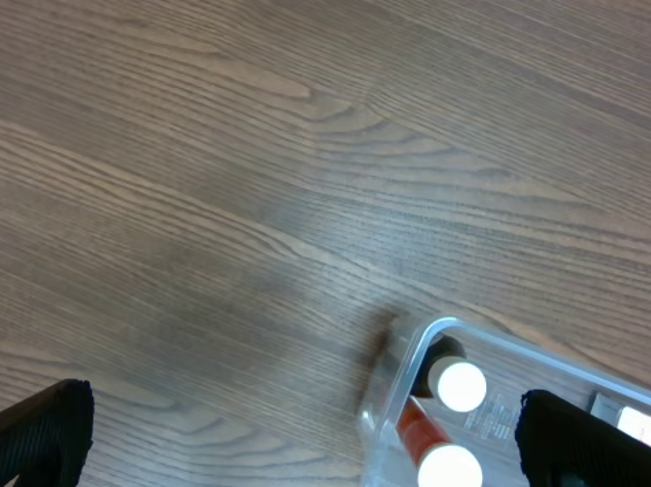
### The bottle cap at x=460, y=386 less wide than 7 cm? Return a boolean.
True

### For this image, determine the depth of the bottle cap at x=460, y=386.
26.2 cm.

